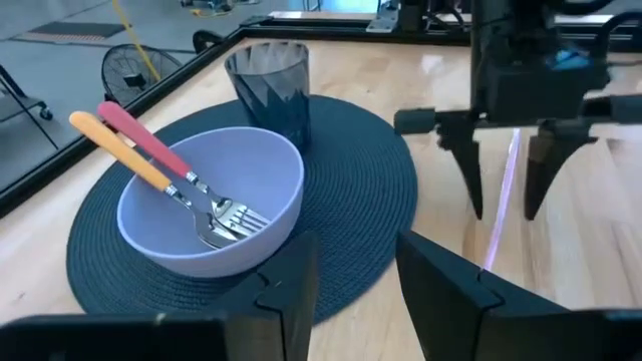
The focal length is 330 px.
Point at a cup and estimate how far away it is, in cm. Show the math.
Pixel: (268, 85)
Edge pixels: (238, 97), (308, 97)
Size in pixels = 308 - 238 = 70 px
Actual size ≈ 7.4 cm
Distance = focal length * actual size / size in pixels = 330 * 7.4 / 70 = 34.9 cm
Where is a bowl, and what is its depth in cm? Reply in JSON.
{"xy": [245, 168], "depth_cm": 31.4}
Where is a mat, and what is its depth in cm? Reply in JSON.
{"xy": [361, 201], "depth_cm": 32.2}
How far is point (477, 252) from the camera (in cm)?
27.1
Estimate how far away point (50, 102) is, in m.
2.506
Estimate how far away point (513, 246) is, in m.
0.271
